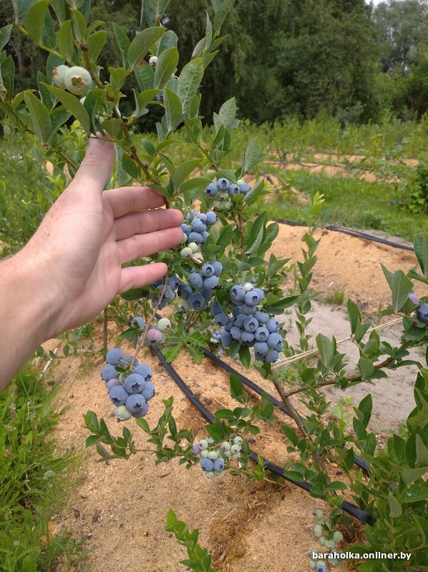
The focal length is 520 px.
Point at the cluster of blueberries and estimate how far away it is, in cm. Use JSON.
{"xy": [248, 324], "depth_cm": 55.7}
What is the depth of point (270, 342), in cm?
56.4
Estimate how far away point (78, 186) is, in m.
0.573
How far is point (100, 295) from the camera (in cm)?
66.3
